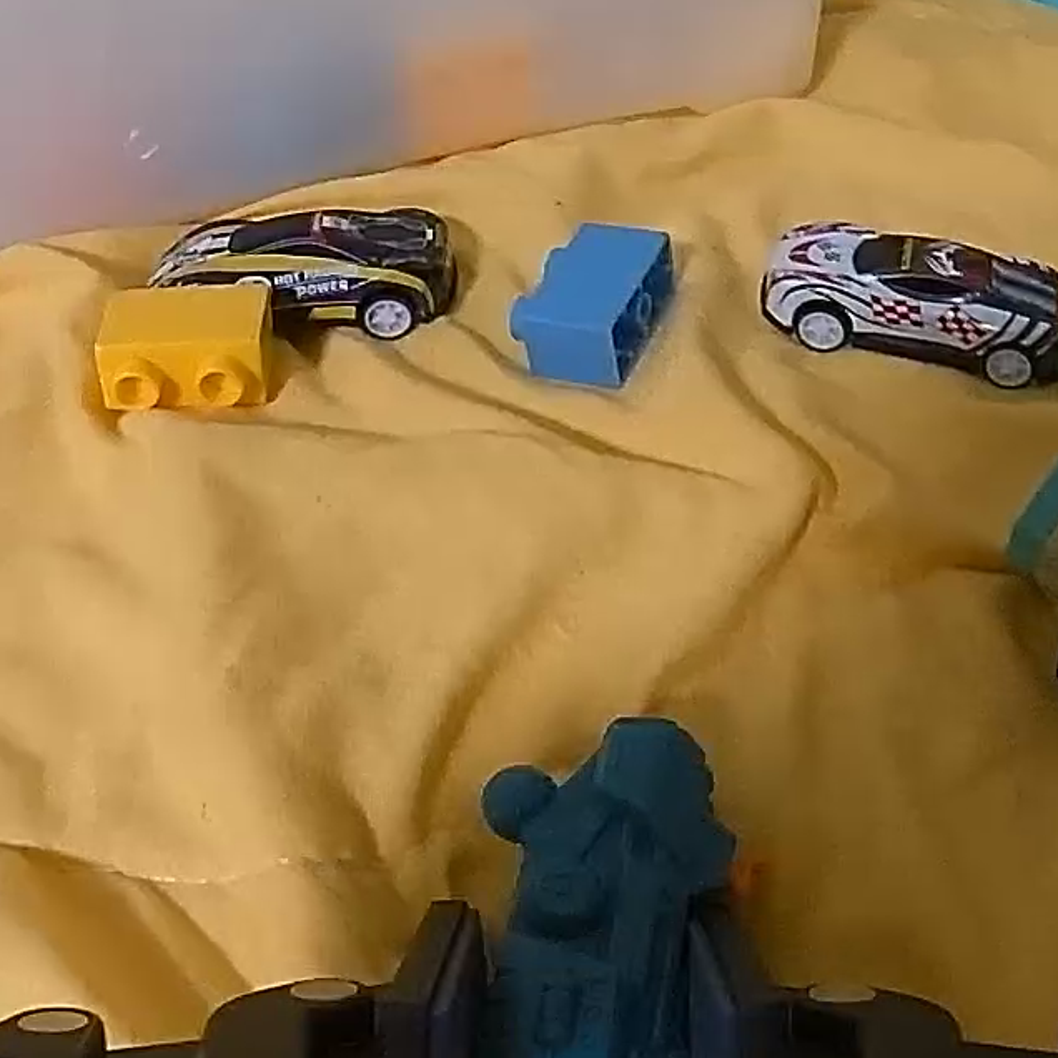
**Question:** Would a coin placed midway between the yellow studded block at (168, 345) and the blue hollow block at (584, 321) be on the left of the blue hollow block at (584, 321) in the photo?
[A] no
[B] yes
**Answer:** B

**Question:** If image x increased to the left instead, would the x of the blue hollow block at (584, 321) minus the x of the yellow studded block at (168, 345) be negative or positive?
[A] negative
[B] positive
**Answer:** A

